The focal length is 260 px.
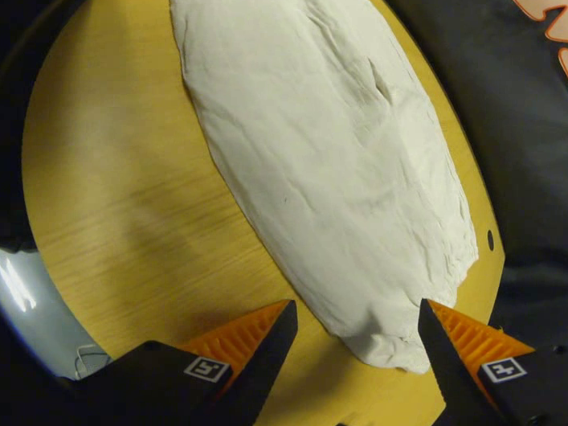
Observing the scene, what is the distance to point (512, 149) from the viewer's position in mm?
401

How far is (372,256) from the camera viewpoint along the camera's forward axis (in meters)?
0.177

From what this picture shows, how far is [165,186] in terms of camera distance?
12.5 centimetres

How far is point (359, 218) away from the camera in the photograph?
17.8 centimetres

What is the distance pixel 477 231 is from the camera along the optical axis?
37.3 centimetres

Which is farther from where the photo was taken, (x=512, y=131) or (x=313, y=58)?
(x=512, y=131)

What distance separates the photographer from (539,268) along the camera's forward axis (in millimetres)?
448

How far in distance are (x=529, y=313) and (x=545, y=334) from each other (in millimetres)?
117

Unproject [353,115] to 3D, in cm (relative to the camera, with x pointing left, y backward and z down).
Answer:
(-5.6, -19.8, -9.4)

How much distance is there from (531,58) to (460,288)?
58.1cm

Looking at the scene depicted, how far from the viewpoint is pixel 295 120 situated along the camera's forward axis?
16.6 cm

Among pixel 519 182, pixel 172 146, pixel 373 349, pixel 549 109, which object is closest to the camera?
pixel 172 146

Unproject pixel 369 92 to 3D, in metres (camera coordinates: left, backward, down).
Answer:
(-0.073, -0.206, -0.129)

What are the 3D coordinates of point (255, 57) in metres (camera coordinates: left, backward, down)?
(0.030, -0.157, -0.125)

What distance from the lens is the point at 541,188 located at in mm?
373

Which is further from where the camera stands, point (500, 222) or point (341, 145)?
point (500, 222)

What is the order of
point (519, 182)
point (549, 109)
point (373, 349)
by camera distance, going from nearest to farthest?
point (373, 349) → point (549, 109) → point (519, 182)

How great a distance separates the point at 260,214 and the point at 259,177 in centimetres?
2.4

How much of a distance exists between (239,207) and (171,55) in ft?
0.404

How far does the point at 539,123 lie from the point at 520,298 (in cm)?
62.6

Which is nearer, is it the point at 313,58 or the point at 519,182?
the point at 313,58

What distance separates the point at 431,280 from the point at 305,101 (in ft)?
0.708

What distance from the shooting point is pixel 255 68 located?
156mm
